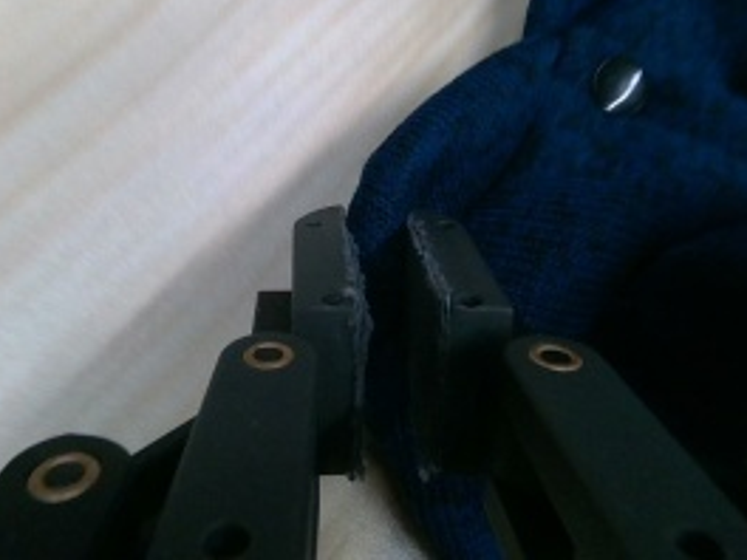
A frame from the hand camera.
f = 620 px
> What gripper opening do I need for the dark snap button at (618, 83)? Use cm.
1.0 centimetres
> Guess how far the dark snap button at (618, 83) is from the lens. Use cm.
13.2 centimetres
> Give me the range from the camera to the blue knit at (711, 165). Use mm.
123 millimetres
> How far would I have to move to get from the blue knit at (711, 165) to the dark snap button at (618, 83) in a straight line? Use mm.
25 millimetres
